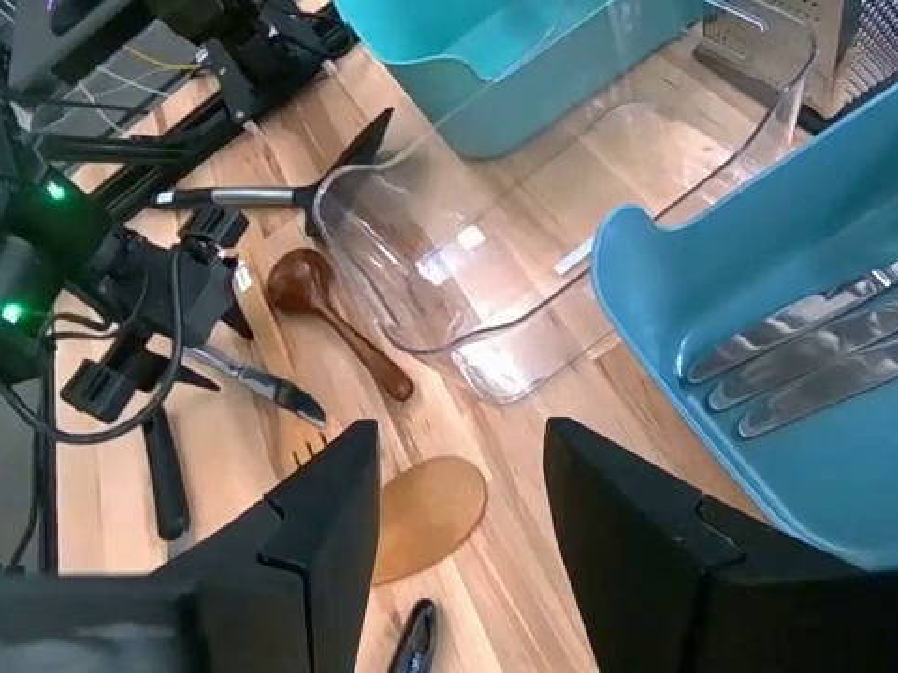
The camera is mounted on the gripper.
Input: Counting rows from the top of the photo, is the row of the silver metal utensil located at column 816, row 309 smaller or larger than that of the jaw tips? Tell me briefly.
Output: The row number is smaller for the silver metal utensil located at column 816, row 309.
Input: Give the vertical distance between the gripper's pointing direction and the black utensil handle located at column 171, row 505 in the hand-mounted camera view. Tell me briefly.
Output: Looks like 22.1 centimeters down.
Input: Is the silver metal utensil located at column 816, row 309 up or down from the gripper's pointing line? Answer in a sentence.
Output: Move the gripper down.
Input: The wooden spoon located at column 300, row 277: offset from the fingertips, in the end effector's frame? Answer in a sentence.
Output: Move 10.6 centimeters to the left, 7.5 centimeters down and 39.8 centimeters forward.
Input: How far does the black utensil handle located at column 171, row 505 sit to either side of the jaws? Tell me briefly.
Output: Maybe 19.3 centimeters to the left.
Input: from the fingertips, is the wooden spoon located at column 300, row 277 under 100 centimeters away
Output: yes
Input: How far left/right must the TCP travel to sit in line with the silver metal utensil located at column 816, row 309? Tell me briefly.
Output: 20.4 centimeters to the right.
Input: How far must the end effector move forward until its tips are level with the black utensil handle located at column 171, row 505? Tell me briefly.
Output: Looks like 28.3 centimeters.
